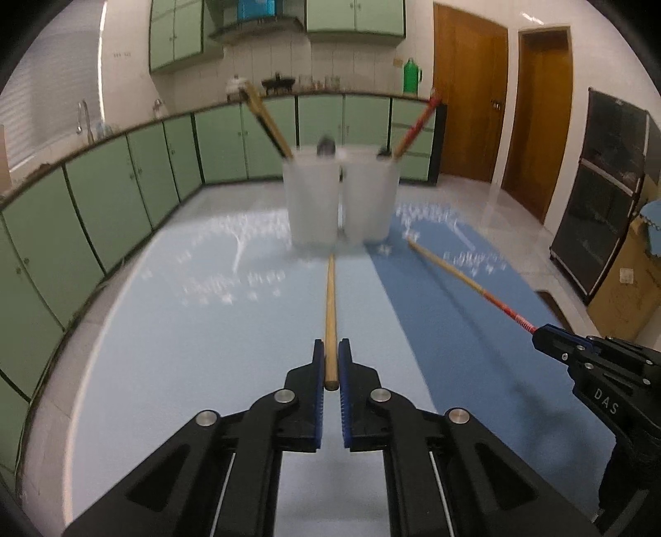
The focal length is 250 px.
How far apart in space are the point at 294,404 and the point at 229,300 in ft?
0.728

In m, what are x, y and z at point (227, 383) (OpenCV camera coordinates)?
(-0.090, 0.089, 0.193)

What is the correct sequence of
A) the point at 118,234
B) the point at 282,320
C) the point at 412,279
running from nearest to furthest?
the point at 282,320, the point at 412,279, the point at 118,234

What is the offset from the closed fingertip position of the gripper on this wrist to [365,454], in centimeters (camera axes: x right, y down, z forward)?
(2.5, 9.1, 2.0)

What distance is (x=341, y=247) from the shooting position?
345 mm

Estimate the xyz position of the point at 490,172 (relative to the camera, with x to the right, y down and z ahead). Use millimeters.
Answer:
(1871, -1274, 2336)

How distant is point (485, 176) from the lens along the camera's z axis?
2379 mm

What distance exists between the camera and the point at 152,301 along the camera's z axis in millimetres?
263

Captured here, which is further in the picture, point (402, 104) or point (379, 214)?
point (402, 104)

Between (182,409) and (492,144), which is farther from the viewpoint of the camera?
(492,144)

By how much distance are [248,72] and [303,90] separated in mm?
822

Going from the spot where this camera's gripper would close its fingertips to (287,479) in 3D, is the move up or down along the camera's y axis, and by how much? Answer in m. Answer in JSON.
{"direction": "down", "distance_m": 0.104}

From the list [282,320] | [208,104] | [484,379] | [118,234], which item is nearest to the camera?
[484,379]

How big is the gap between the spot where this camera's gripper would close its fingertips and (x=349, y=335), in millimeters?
107

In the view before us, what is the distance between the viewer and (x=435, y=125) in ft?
5.429

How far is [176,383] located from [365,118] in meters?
2.072

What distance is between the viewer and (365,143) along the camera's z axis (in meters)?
1.831

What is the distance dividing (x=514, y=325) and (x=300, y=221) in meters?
0.299

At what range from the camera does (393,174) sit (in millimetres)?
292

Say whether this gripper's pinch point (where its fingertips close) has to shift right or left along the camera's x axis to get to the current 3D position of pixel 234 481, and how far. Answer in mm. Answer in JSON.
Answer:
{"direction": "left", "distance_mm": 21}

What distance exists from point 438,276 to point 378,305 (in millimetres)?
99

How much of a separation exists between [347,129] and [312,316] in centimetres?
196.0

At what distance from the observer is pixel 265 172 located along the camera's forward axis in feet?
6.662

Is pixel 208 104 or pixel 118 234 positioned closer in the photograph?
pixel 118 234

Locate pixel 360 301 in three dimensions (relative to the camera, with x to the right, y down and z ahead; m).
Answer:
(0.032, 0.022, 0.269)

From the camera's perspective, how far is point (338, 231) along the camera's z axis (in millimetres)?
373

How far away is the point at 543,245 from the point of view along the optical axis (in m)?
1.391
